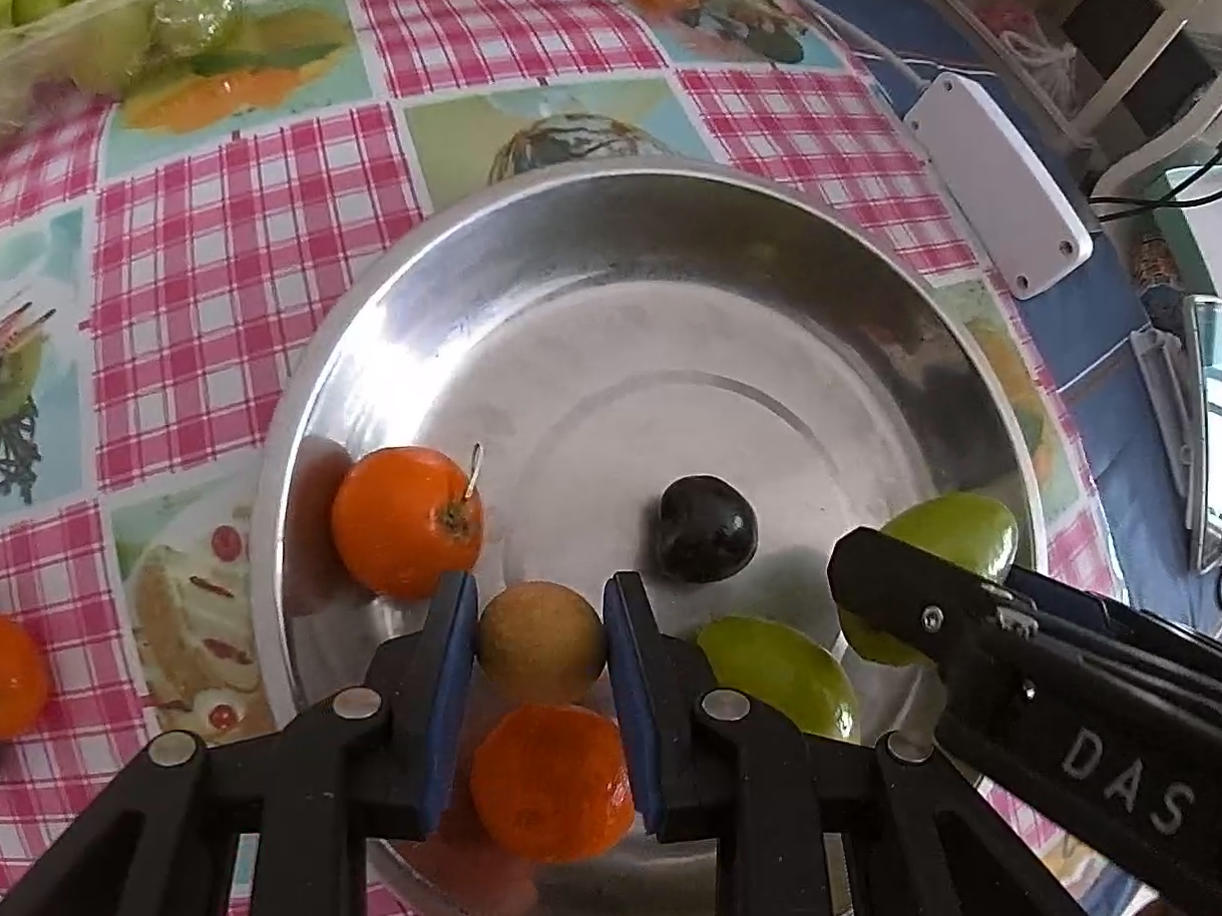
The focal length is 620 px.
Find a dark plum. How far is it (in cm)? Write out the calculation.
Pixel: (706, 529)
Edge pixels: (698, 585), (710, 476)
Size in the image = √((710 - 698)² + (585 - 476)²) = 110 px
True size ≈ 2.9 cm
Depth = focal length × true size / size in the image = 620 × 2.9 / 110 = 16.3 cm
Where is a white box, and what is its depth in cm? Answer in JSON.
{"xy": [999, 181], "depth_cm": 22.0}
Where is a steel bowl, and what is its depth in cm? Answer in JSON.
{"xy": [624, 201], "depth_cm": 17.9}
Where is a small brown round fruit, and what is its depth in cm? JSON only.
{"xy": [540, 639], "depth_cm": 10.6}
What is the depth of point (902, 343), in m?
0.19
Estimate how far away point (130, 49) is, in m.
0.18
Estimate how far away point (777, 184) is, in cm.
18.2
